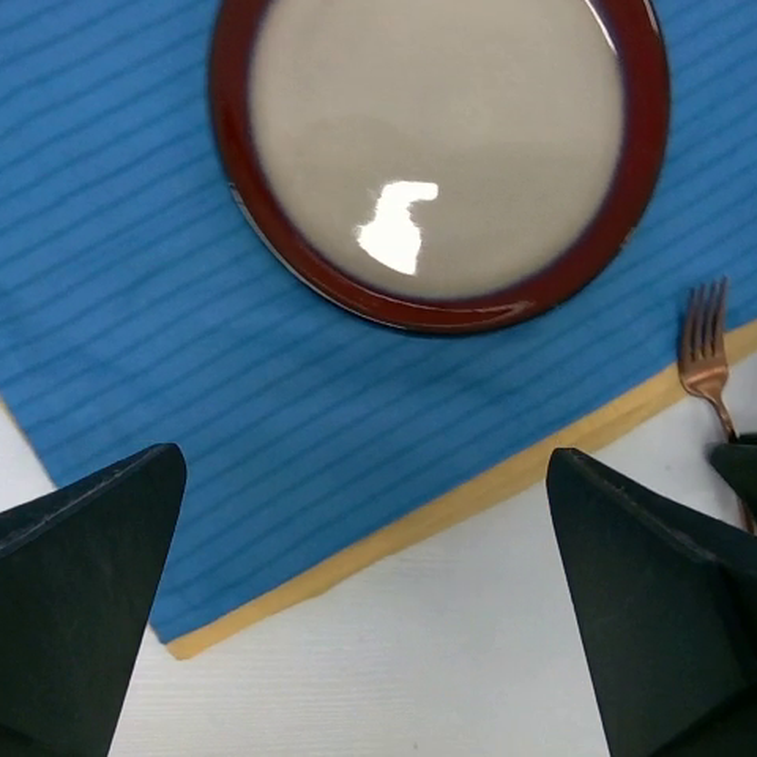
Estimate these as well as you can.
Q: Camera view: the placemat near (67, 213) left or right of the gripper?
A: left
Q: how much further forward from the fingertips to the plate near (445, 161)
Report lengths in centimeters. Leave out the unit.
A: 17.6
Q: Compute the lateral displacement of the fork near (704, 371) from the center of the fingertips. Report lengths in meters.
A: right: 0.163
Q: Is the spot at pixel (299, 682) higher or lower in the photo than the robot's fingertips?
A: lower
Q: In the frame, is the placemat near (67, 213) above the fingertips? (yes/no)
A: yes
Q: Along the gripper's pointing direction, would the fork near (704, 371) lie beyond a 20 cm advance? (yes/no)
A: no
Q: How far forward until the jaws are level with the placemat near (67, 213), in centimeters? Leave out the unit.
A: 14.3
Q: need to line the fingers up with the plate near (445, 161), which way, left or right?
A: right
